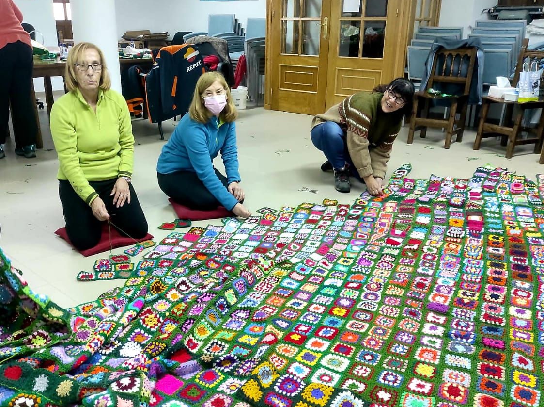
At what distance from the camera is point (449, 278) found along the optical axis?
7.74ft

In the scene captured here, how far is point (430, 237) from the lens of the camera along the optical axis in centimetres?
280

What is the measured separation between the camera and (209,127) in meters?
3.03

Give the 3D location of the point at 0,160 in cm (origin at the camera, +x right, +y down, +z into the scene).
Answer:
(-222, -35, 433)

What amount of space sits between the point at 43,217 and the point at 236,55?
517 cm

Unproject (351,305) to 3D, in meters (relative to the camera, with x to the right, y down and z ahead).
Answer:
(0.31, 0.40, 2.12)

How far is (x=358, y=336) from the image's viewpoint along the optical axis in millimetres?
1914

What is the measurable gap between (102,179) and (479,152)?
10.9ft

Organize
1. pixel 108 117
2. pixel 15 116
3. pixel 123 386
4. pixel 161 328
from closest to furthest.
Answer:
pixel 123 386 → pixel 161 328 → pixel 108 117 → pixel 15 116

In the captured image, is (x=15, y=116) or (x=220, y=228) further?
(x=15, y=116)

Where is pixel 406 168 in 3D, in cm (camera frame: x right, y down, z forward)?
(99, -26, 410)

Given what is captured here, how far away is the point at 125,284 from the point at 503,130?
3588 millimetres

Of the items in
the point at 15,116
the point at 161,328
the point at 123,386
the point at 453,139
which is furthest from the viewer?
the point at 453,139

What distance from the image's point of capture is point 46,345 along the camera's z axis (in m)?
1.75

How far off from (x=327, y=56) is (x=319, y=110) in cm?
61

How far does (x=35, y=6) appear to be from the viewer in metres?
7.80

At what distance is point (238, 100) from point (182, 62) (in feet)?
5.77

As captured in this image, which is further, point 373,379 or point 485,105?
point 485,105

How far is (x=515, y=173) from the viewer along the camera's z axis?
13.2 feet

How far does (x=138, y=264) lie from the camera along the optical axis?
2468 millimetres

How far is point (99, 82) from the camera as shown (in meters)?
2.62

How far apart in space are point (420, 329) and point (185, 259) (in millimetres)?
1081

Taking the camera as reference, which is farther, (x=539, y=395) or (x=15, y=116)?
(x=15, y=116)
